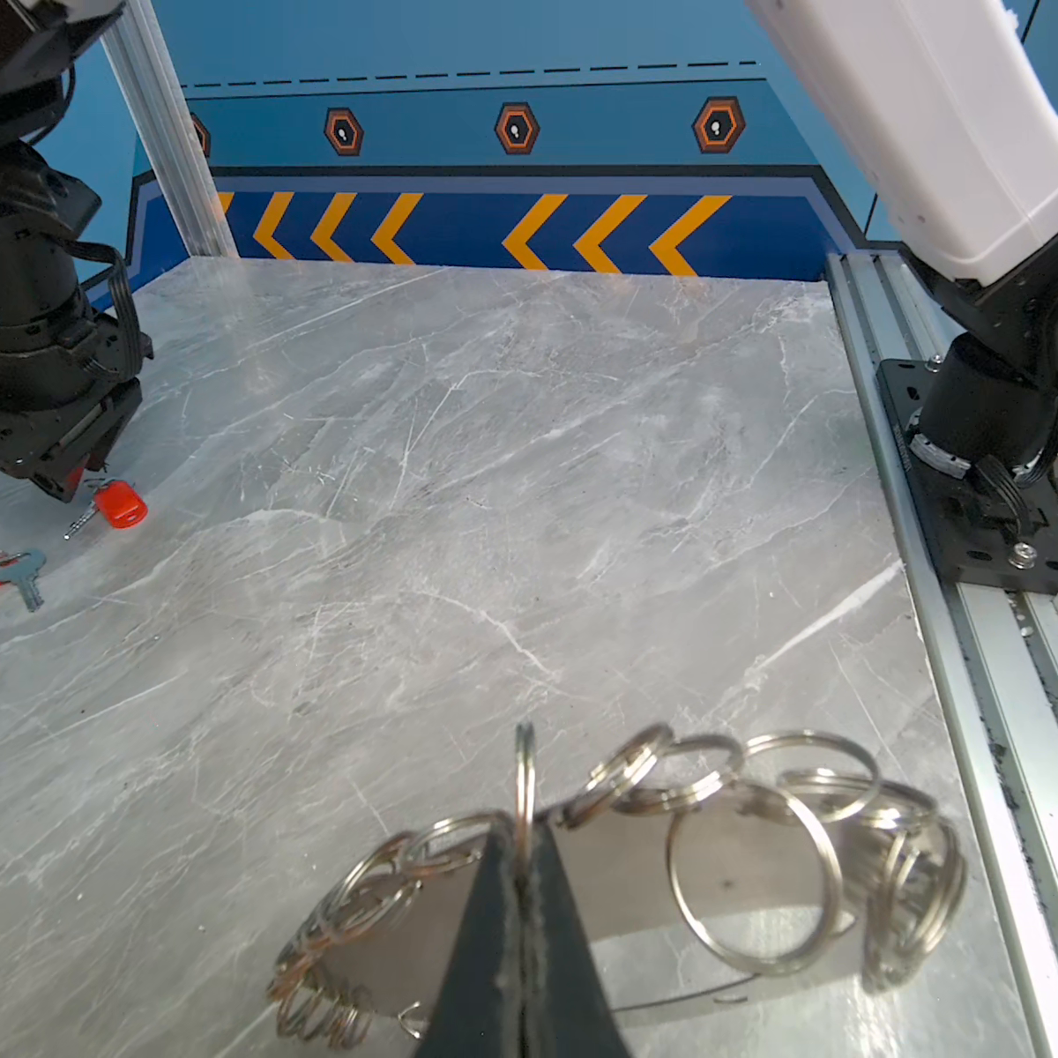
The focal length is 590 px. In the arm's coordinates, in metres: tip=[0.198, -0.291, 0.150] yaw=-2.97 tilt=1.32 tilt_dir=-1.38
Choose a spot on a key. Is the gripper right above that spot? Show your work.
Key: pixel (16, 570)
Spot straight below the gripper: (547, 1050)
Gap right in the image ≈ -0.301 m
Gap up in the image ≈ 0.206 m
Image right, in the arm's axes = (cos(yaw), sin(yaw)) = (cos(-2.97), sin(-2.97)) = (-0.985, -0.171)
Image up, in the arm's axes = (-sin(yaw), cos(yaw)) = (0.171, -0.985)
Move = gap right * image right + gap up * image up = -0.301 * (-0.985, -0.171) + 0.206 * (0.171, -0.985) = (0.332, -0.151) m
New position = tip + move = (0.198, -0.291) + (0.332, -0.151) = (0.530, -0.442) m
Distance to move = sqrt(0.332^2 + (-0.151)^2) = 0.365 m
Lined up (within 0.02 m)? 0.365 >= 0.02, so no
